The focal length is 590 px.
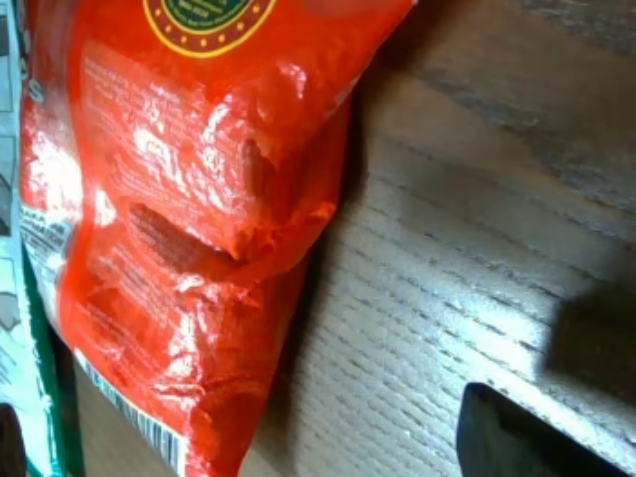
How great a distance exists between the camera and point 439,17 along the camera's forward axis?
0.351 feet

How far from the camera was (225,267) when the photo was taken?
0.388ft

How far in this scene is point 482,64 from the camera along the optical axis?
0.104 m

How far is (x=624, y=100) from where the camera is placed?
9.3 cm

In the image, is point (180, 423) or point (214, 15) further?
point (180, 423)

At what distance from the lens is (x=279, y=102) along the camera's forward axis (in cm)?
9.8

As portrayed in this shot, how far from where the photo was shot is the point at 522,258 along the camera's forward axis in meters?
0.108

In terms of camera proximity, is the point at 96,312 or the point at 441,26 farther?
the point at 96,312

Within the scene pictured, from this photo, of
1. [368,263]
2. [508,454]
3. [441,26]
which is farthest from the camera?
[368,263]

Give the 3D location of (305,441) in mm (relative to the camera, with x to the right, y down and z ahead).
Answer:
(-4, 52, 152)

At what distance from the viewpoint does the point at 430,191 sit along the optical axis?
11.5cm

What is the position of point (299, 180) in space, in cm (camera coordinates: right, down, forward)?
(-0.4, -1.1, 11.1)

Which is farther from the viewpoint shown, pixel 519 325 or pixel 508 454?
pixel 519 325

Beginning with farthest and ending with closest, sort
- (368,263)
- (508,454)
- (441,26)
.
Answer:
(368,263) → (441,26) → (508,454)

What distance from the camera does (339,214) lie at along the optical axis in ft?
0.427

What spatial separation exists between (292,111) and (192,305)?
4.8cm

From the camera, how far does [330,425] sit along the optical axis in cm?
14.5

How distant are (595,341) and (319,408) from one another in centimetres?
6.7

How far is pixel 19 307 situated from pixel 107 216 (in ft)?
0.385

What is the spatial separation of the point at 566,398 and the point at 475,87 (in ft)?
0.182

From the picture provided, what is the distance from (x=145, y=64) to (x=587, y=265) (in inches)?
3.29

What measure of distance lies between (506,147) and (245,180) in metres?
0.045

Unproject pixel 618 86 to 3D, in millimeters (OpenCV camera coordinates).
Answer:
(43, -22, 93)
